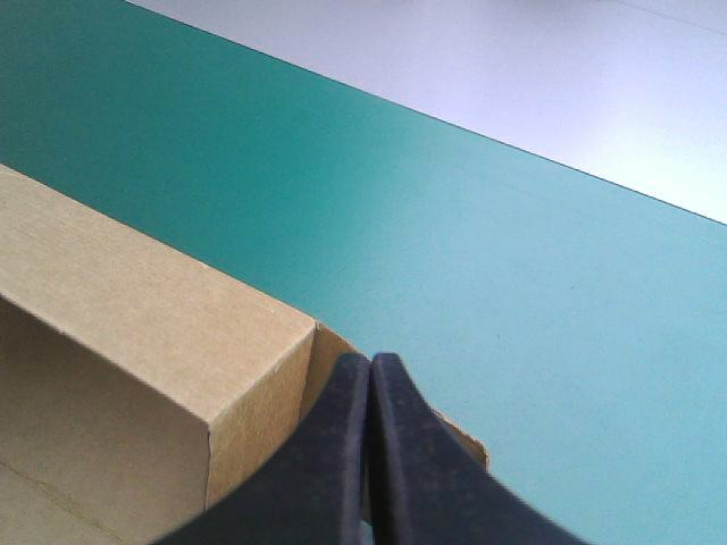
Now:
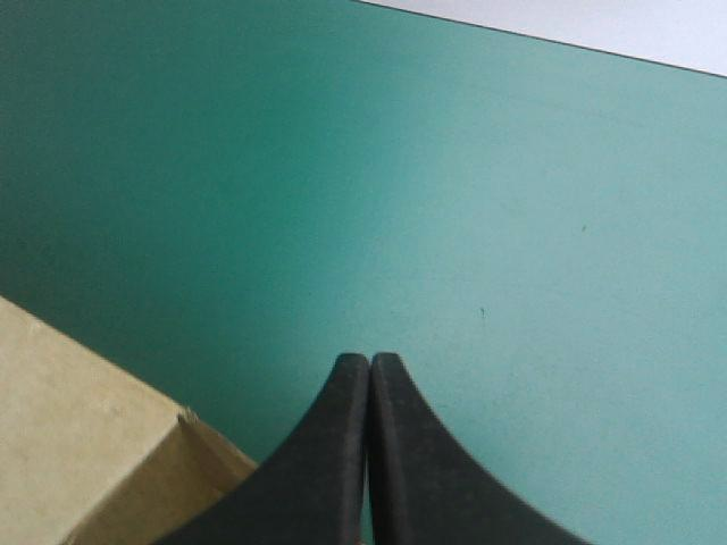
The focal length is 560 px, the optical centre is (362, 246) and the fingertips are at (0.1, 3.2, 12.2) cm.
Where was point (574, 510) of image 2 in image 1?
[557, 501]
